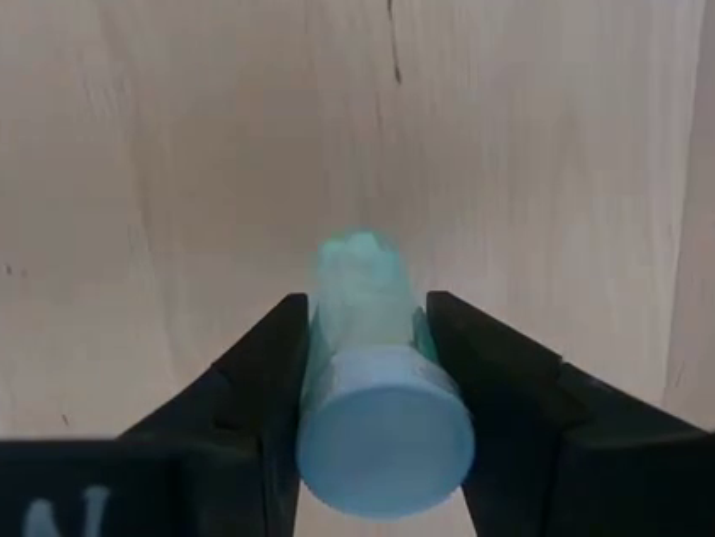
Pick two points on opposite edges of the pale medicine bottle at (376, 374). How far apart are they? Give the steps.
True size ≈ 2.2 cm
Edge pixels: (308, 367), (455, 384)
Size in pixels = √((455 − 308)² + (384 − 367)²) = 148 px
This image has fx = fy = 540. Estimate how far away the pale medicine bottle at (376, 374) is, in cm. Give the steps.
Depth = focal length × true size ÷ size in pixels = 540 × 2.2 ÷ 148 = 8.0 cm
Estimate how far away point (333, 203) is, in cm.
14.1
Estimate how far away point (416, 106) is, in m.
0.134
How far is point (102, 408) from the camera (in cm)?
15.8
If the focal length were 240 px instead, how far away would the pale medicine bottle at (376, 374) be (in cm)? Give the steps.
Depth = focal length × true size ÷ size in pixels = 240 × 2.2 ÷ 148 = 3.6 cm
